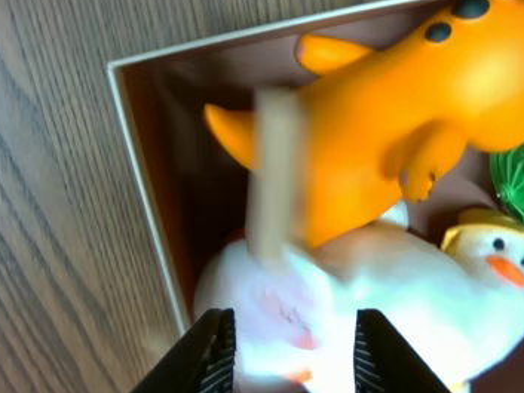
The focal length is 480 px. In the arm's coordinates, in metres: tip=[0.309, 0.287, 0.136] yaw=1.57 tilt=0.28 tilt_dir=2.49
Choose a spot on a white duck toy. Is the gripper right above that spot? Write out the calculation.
White duck toy: pixel (410, 297)
Where the gripper would land: (235, 174)
Error right in the picture ≈ 0.058 m
Error up in the picture ≈ -0.031 m
Picture right, in the arm's axes = (cos(yaw), sin(yaw)) = (cos(1.57), sin(1.57)) = (0.001, 1.000)
Picture up, in the arm's axes = (-sin(yaw), cos(yaw)) = (-1.000, 0.001)
Move = error right * picture right + error up * picture up = 0.058 * (0.001, 1.000) + (-0.031) * (-1.000, 0.001) = (0.031, 0.058) m
Target = tip + move = (0.309, 0.287) + (0.031, 0.058) = (0.340, 0.345) m
Length of the move = sqrt(0.031^2 + 0.058^2) = 0.066 m
Lined up (within 0.02 m)? 0.066 >= 0.02, so no
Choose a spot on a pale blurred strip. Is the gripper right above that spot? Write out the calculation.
Pale blurred strip: pixel (278, 178)
Where the gripper would land: (235, 174)
Error right in the picture ≈ 0.011 m
Error up in the picture ≈ 0.013 m
Picture right, in the arm's axes = (cos(yaw), sin(yaw)) = (cos(1.57), sin(1.57)) = (0.001, 1.000)
Picture up, in the arm's axes = (-sin(yaw), cos(yaw)) = (-1.000, 0.001)
Move = error right * picture right + error up * picture up = 0.011 * (0.001, 1.000) + 0.013 * (-1.000, 0.001) = (-0.013, 0.011) m
Target = tip + move = (0.309, 0.287) + (-0.013, 0.011) = (0.296, 0.298) m
Length of the move = sqrt((-0.013)^2 + 0.011^2) = 0.017 m
Lined up (within 0.02 m)? 0.017 < 0.02, so yes
